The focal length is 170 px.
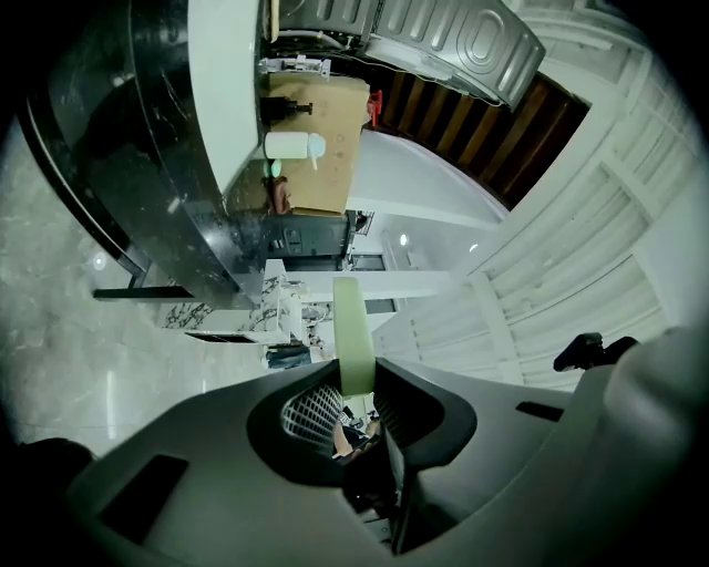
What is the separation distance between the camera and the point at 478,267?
1.652 meters

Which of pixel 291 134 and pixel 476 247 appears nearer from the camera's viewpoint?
pixel 291 134

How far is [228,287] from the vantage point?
0.316m

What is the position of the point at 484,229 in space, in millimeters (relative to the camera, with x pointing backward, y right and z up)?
(-1397, 1285, 498)

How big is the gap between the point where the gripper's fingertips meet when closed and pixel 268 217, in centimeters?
61.2

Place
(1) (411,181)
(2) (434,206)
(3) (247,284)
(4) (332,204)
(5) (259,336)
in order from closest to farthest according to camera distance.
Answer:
(3) (247,284) < (4) (332,204) < (5) (259,336) < (2) (434,206) < (1) (411,181)

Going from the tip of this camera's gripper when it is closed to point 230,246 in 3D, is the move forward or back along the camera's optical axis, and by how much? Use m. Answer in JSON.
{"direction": "forward", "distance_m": 0.167}

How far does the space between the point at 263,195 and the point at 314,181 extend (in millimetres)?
258

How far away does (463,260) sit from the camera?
1.846 m

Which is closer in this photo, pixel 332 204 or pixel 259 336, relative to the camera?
pixel 332 204

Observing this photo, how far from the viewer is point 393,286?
71.98 inches

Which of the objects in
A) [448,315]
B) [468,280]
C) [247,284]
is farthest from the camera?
[448,315]

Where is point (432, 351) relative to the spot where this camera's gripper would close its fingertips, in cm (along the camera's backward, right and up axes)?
(-273.1, 142.7, -130.9)

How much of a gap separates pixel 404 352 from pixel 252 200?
4.175 meters

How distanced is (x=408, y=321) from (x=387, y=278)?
2.208 m

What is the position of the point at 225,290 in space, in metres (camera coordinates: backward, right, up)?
(-0.324, -0.298, -0.026)

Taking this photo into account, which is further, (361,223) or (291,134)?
(361,223)

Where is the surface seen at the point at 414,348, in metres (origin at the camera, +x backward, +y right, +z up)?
(-3.394, 1.282, -1.512)

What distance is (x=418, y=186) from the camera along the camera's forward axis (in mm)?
1260

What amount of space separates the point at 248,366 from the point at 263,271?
2.466 m

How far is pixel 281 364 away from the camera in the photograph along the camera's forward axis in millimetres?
2855

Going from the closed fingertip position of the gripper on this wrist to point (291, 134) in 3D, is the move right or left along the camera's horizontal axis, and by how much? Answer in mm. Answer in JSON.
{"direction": "left", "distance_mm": 209}

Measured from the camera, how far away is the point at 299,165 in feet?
1.869

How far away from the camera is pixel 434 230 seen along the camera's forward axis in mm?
2869

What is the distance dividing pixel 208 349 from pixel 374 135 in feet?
10.835

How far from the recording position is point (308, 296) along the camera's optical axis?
1.581 meters

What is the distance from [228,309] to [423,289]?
6.257 ft
